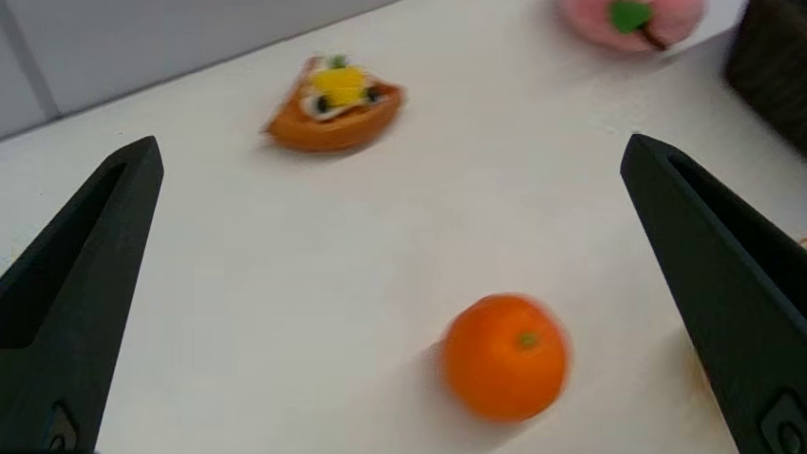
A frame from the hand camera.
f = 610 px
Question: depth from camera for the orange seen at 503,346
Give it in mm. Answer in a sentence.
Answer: The orange seen at 503,346 lies at roughly 349 mm from the camera.

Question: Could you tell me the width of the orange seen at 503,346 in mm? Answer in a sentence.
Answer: The physical width of the orange seen at 503,346 comes out to 73 mm.

